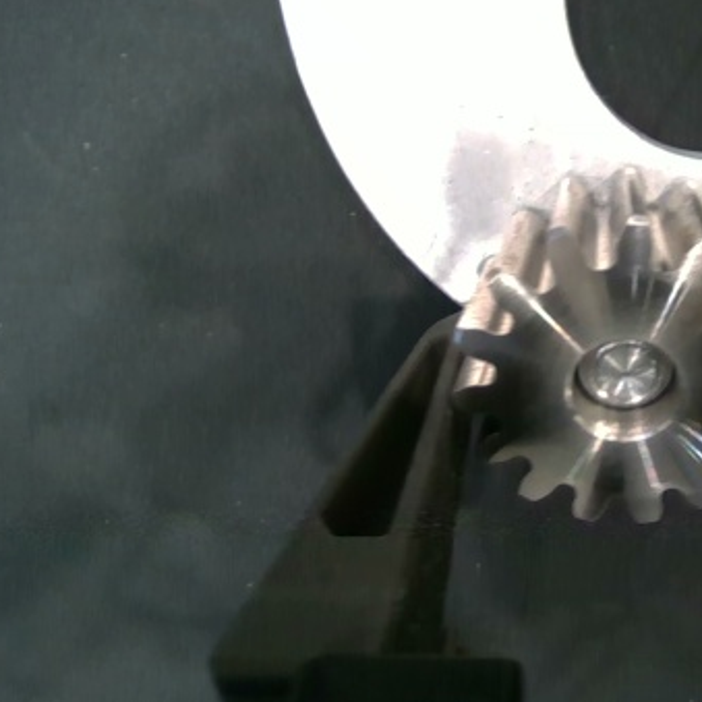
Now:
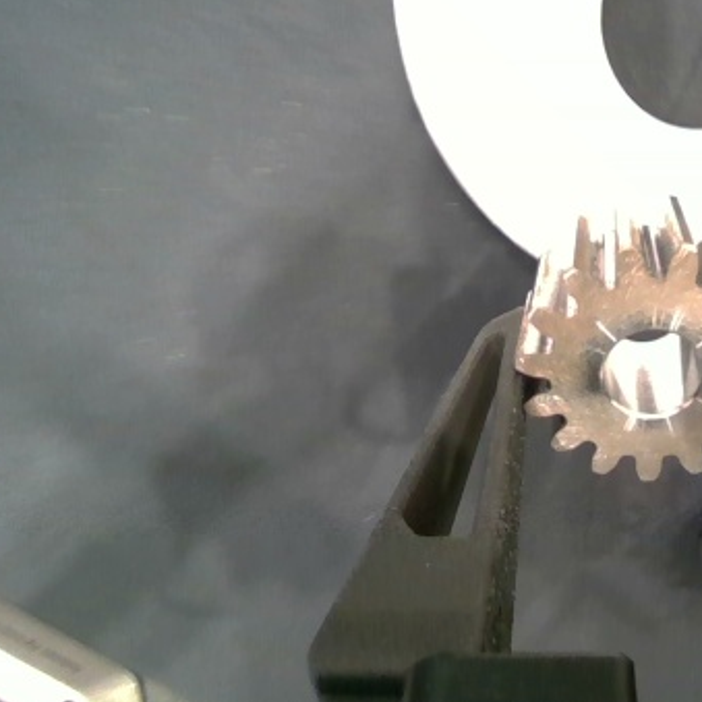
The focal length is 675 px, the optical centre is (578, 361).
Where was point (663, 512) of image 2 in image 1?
[615, 606]
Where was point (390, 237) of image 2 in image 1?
[270, 251]
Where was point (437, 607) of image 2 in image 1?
on the gripper
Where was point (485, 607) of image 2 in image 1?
on the gripper
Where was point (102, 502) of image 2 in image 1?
out of view
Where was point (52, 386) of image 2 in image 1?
out of view
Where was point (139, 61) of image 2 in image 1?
out of view
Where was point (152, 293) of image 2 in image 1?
out of view
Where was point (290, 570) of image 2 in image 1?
[158, 632]
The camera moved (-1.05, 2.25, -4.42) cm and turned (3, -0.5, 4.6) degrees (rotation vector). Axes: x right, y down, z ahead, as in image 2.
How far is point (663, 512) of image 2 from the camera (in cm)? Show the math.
Same point in image 1: (615, 606)
Lens distortion: small
Without the rotation = (615, 606) rotated by (-3, 0.5, -4.6) degrees = (643, 643)
Disparity in y = 643 - 512 = 131 px
Pixels from centre = 643 - 361 = 282 px
Depth = (focal length * move down - pixels from centre * move ahead) / disparity = (675 * 2.25 - 282 * (-4.42)) / 131 = (1518.75 - (-1246.44)) / 131 = 2765.19 / 131 = 21.1 cm
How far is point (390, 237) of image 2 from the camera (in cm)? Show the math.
Same point in image 1: (270, 251)
Lens distortion: small
Without the rotation = (270, 251) rotated by (-3, 0.5, -4.6) degrees = (273, 312)
Disparity in x = 273 - 390 = -117 px
Pixels from centre = 273 - 578 = -305 px
Depth = (focal length * move right - pixels from centre * move ahead) / disparity = (675 * (-1.05) - (-305) * (-4.42)) / (-117) = (-708.75 - 1348.1) / (-117) = -2056.85 / (-117) = 17.6 cm
